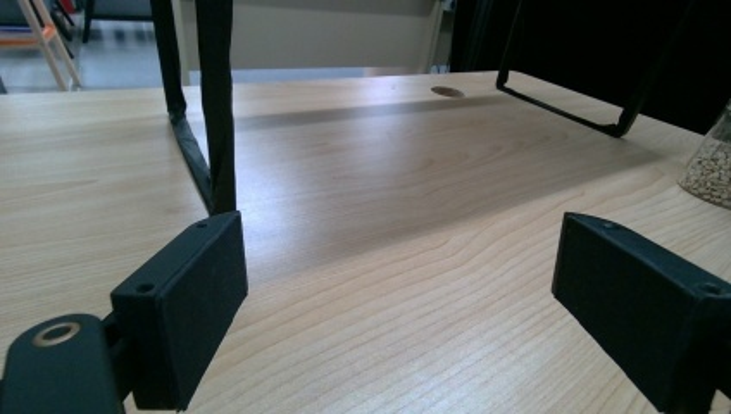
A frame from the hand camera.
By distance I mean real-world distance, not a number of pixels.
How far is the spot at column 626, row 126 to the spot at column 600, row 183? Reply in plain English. The spot at column 626, row 126 and the spot at column 600, row 183 sit about 17.4 cm from each other.
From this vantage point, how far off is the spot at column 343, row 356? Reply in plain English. The distance between the lens and the spot at column 343, row 356 is 17.0 cm.
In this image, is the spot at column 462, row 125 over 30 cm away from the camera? yes
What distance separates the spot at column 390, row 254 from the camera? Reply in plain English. Looking through the camera, the spot at column 390, row 254 is about 23.6 cm away.
